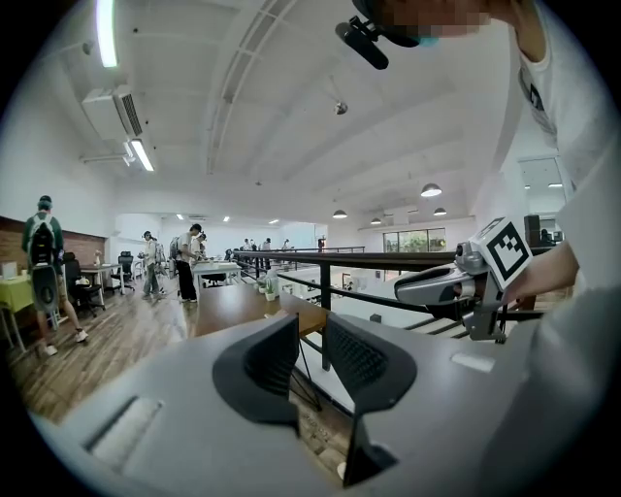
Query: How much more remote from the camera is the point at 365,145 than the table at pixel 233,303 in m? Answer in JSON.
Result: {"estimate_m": 2.26}
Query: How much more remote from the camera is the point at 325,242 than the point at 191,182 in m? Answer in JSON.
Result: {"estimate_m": 2.02}
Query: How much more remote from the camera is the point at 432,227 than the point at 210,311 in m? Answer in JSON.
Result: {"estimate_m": 3.99}
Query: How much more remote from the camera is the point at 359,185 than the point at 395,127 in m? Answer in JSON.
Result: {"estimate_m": 2.62}
